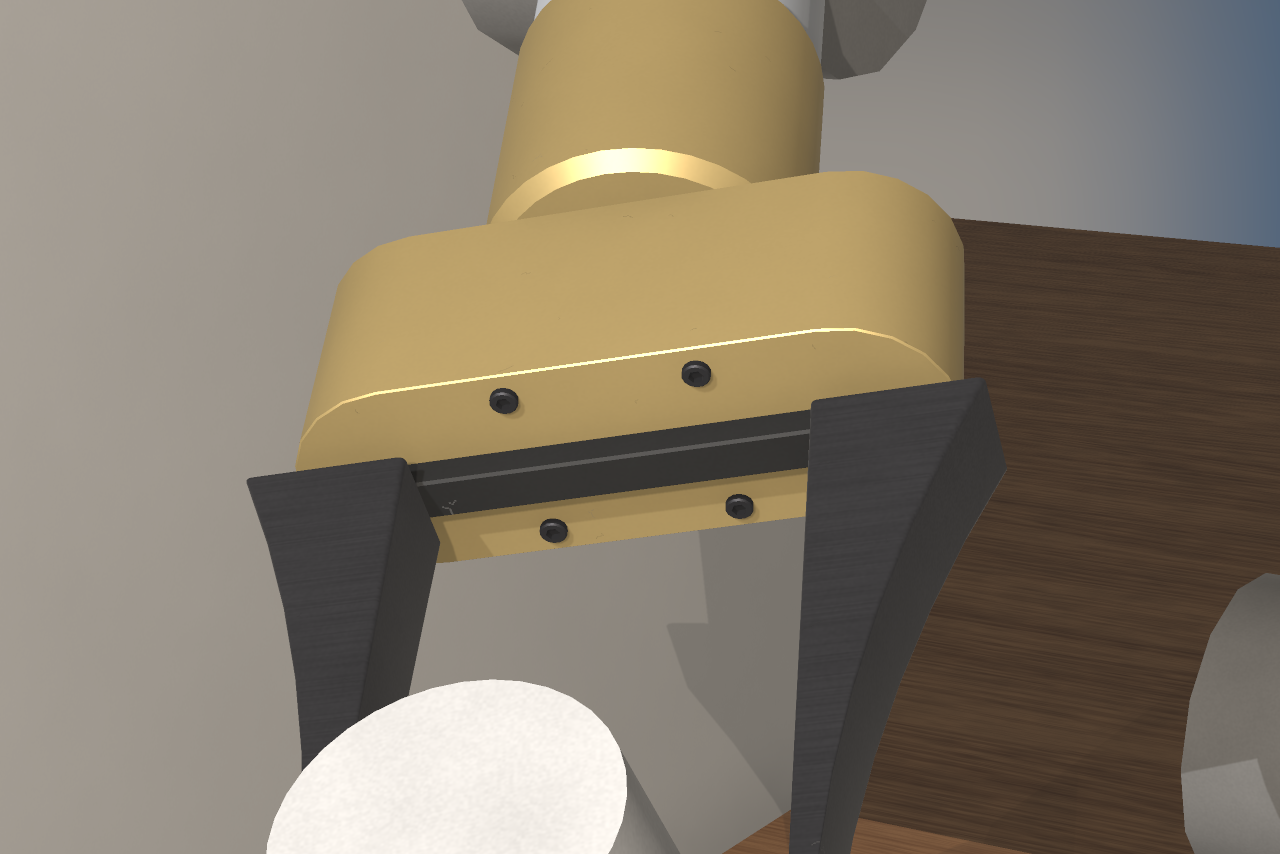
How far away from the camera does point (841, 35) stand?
0.64 metres

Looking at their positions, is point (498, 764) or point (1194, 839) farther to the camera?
point (1194, 839)

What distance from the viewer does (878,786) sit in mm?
2918

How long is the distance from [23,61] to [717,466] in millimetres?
290

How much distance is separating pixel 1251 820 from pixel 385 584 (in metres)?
0.29

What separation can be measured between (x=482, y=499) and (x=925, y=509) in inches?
3.34

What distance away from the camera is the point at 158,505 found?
31.51 inches

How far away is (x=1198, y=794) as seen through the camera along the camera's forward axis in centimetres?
72.6

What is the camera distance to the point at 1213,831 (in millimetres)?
728

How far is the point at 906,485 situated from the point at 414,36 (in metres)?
0.42

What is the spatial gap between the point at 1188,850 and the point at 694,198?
2.30m

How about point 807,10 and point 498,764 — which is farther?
point 807,10

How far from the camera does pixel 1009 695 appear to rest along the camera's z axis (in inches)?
124.86

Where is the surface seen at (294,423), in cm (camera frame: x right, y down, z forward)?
(-9.6, -0.1, 84.6)

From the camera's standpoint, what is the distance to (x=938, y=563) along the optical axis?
19.38 inches

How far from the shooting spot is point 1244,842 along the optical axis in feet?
2.38

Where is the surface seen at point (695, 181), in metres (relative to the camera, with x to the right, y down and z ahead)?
(0.010, -0.044, 0.540)

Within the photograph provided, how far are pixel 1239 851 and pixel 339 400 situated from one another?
0.991ft

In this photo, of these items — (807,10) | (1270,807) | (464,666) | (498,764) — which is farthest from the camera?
(464,666)

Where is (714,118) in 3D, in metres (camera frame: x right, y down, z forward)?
(0.013, -0.056, 0.549)

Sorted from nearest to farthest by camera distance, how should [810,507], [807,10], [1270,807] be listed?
1. [810,507]
2. [807,10]
3. [1270,807]

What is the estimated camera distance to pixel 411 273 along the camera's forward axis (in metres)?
0.54

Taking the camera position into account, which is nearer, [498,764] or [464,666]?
[498,764]
